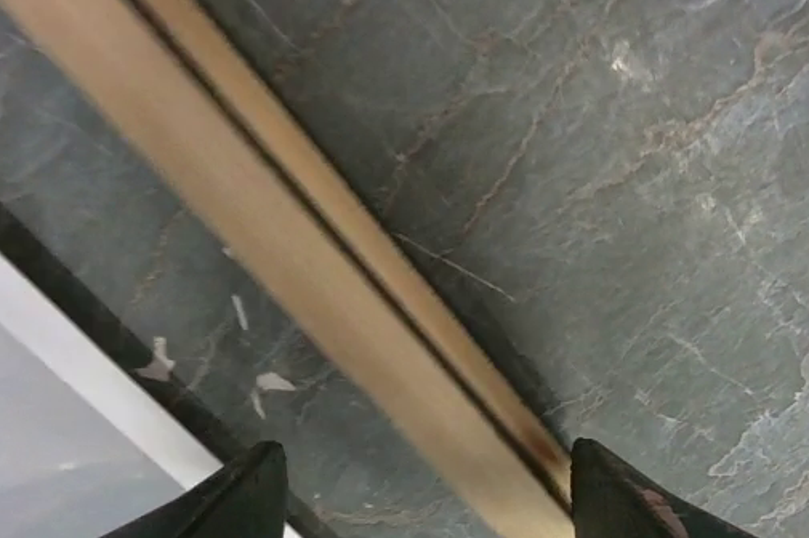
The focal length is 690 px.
**Along the approach vector, what's the offset from the TCP to the thin brown board seen at x=80, y=20? Reply in plain English.**
The thin brown board seen at x=80, y=20 is 3.6 cm ahead.

**Work out how far left or right the thin brown board seen at x=80, y=20 is from the claw. Reply in plain English.**
Should be 5.6 cm left.

